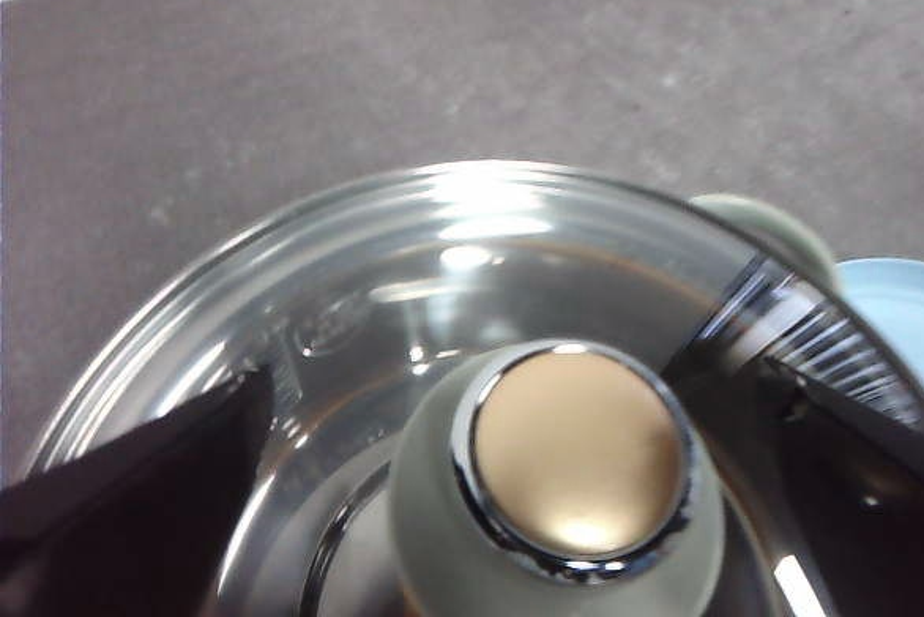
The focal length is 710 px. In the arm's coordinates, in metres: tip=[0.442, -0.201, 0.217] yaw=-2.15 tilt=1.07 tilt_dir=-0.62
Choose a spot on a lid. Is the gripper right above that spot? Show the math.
Lid: pixel (387, 278)
Where the gripper would land: (512, 404)
Offset right in the picture ~ -0.037 m
Offset up in the picture ~ 0.074 m
Picture right, in the arm's axes = (cos(yaw), sin(yaw)) = (cos(-2.15), sin(-2.15)) = (-0.547, -0.837)
Picture up, in the arm's axes = (-sin(yaw), cos(yaw)) = (0.837, -0.547)
Move = offset right * picture right + offset up * picture up = -0.037 * (-0.547, -0.837) + 0.074 * (0.837, -0.547) = (0.082, -0.010) m
Goal = tip + move = (0.442, -0.201) + (0.082, -0.010) = (0.524, -0.211) m
Distance to move = sqrt(0.082**2 + (-0.010)**2) = 0.083 m
Lined up (within 0.02 m)? 0.083 >= 0.02, so no
